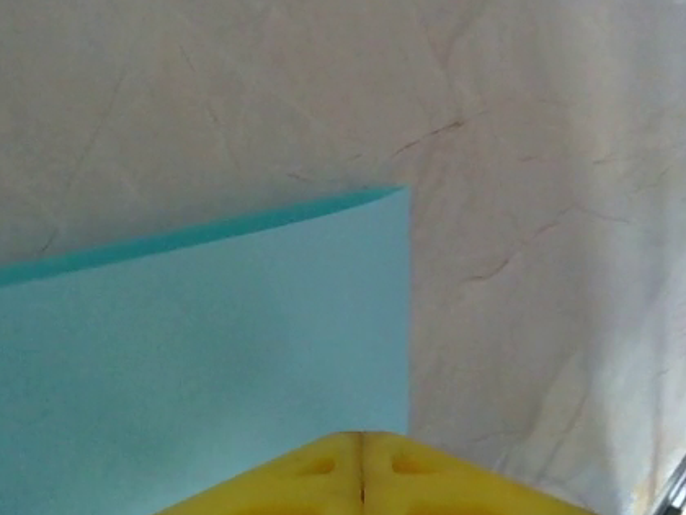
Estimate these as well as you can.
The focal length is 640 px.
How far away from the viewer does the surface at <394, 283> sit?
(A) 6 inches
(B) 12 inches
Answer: (A)
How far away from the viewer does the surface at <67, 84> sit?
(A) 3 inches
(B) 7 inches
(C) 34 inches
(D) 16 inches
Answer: (A)
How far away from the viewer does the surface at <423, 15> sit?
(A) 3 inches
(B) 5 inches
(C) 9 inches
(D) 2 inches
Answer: (B)
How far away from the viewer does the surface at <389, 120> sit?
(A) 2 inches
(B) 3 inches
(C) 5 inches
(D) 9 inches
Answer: (C)
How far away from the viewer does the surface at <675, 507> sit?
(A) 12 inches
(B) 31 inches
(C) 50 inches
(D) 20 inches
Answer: (D)
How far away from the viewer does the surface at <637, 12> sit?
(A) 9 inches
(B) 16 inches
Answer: (A)
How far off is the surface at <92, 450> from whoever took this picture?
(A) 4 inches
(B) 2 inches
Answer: (A)
